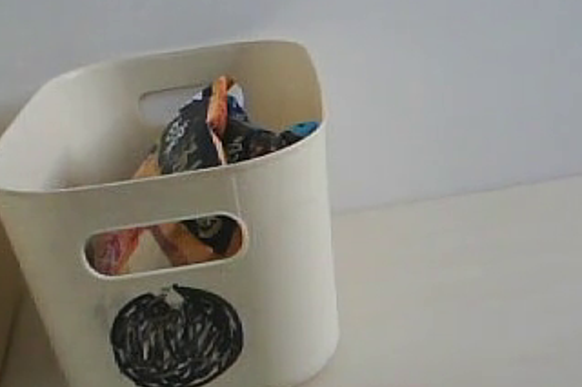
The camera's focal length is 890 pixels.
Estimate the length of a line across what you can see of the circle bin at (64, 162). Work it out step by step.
Actual size ≈ 15.8 cm
Edge pixels: (17, 255), (328, 205)
Size in pixels = √((328 - 17)² + (255 - 205)²) = 315 px
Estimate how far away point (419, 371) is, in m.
0.492
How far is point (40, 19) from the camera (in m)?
0.616
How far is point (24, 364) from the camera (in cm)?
55.8
